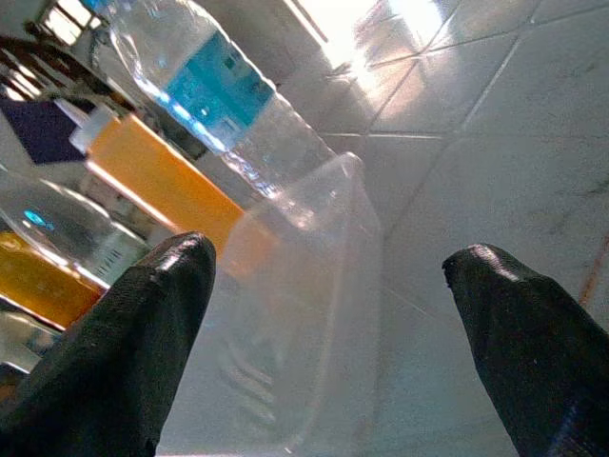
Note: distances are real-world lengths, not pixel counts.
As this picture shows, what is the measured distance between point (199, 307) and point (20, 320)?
433 millimetres

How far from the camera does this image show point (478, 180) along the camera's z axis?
0.197m

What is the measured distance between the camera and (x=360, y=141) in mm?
330

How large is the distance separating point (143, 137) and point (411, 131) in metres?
0.193

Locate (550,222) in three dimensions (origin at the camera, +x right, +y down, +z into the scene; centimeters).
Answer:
(9.8, -0.2, 15.1)

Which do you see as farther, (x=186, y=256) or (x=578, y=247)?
(x=578, y=247)

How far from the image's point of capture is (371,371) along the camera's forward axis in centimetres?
16.3

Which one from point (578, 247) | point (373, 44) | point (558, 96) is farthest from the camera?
point (373, 44)

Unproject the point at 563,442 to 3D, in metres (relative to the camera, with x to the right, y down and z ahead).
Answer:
(0.042, 0.035, 0.062)

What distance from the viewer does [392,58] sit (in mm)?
411

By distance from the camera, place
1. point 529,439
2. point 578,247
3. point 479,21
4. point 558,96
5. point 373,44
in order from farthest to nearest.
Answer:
1. point 373,44
2. point 479,21
3. point 558,96
4. point 578,247
5. point 529,439

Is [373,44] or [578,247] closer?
[578,247]

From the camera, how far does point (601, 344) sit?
0.061 meters

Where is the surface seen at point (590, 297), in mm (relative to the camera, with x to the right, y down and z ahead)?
(93, 23, 124)

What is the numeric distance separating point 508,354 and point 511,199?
0.118 m

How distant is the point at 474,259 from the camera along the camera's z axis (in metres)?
0.091

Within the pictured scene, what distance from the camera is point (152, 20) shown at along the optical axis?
8.78 inches

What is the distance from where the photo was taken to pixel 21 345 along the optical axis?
399 mm

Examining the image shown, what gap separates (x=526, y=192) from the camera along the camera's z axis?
0.169 metres

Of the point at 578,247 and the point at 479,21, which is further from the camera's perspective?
the point at 479,21

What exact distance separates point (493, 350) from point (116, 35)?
252 mm

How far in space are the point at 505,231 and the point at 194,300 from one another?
0.449ft
